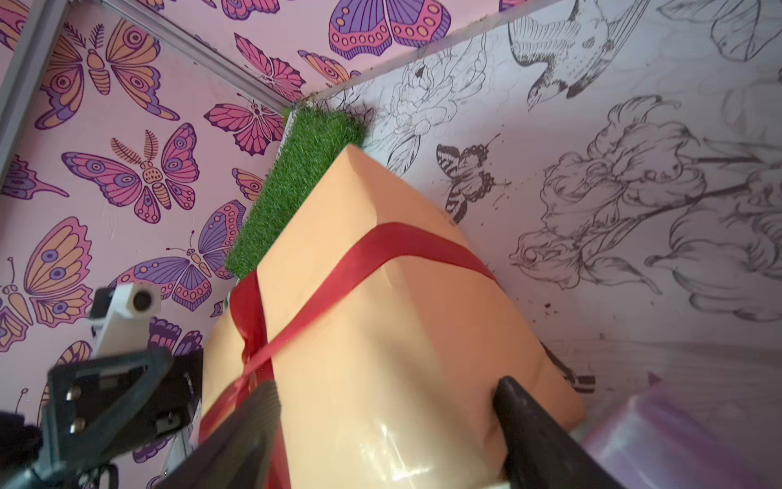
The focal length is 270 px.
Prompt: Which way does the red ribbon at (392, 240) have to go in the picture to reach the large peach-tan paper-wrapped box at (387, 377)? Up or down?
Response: down

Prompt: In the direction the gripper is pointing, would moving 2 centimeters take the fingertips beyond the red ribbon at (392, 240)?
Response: No.

